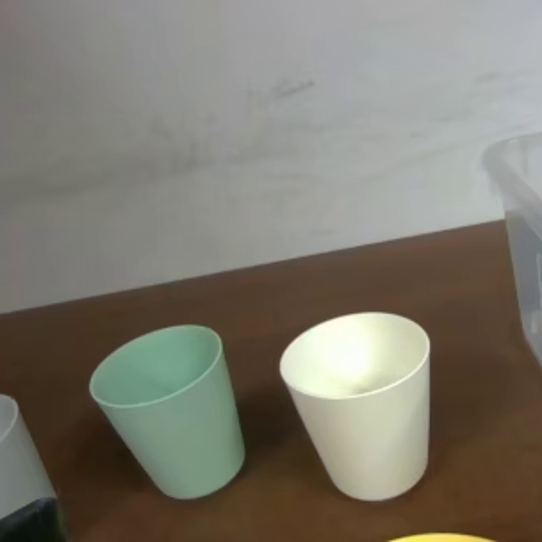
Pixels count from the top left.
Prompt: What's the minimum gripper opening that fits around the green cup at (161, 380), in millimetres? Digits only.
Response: 65

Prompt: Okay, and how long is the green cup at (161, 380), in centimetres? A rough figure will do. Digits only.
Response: 10

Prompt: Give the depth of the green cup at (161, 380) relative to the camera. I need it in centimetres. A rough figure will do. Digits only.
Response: 37

